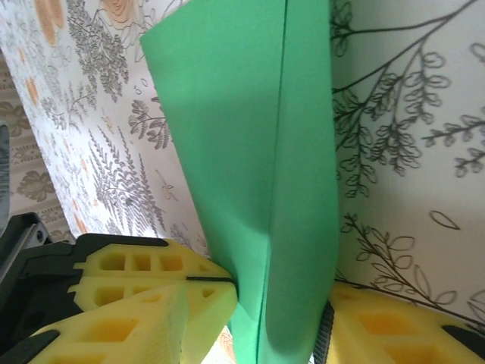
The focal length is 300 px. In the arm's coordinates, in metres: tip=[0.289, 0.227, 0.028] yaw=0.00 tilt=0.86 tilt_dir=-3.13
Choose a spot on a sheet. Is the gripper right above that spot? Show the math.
Sheet: at (265, 152)
Where the gripper would land: (287, 267)
Offset right in the image ~ -0.010 m
Offset up in the image ~ 0.041 m
Image right, in the arm's axes = (cos(yaw), sin(yaw)) = (cos(0.00), sin(0.00)) = (1.000, 0.000)
Image up, in the arm's axes = (-sin(yaw), cos(yaw)) = (0.000, 1.000)
Move = offset right * image right + offset up * image up = -0.010 * (1.000, 0.000) + 0.041 * (0.000, 1.000) = (-0.010, 0.041) m
New position = tip + move = (0.289, 0.227) + (-0.010, 0.041) = (0.279, 0.268) m
Distance to move = sqrt((-0.010)**2 + 0.041**2) = 0.042 m
Lined up (within 0.02 m)? 0.042 >= 0.02, so no
